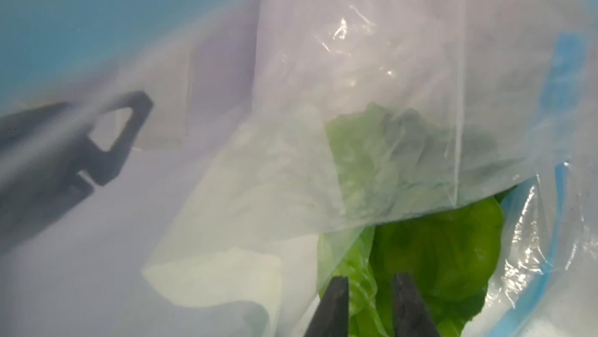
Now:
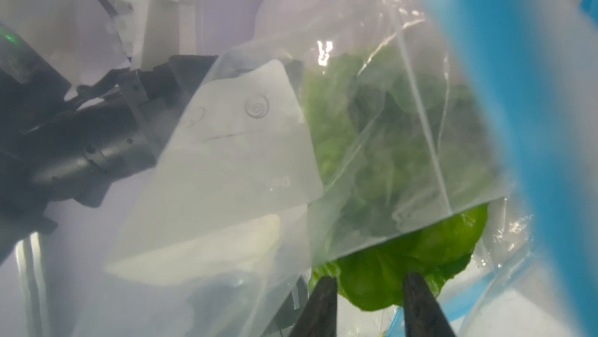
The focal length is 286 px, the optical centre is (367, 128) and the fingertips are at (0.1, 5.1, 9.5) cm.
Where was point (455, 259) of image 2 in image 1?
[471, 296]
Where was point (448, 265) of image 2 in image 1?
[465, 304]
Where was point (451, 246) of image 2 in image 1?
[467, 282]
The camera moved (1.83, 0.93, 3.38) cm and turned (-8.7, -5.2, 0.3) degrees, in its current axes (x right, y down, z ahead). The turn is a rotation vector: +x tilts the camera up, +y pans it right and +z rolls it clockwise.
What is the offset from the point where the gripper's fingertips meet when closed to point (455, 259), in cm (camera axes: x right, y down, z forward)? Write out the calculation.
In image 1: (471, 296)
Lens distortion: small, but non-square pixels can throw off triangulation
Estimated depth ≈ 12.8 cm
Right of the camera ≈ 3.9 cm
Down from the camera ≈ 5.5 cm
Offset = (right, down, depth) - fingertips = (3.9, 5.5, 12.8) - (0.1, 5.1, 9.5) = (3.8, 0.4, 3.3) cm
Between the fingers? no
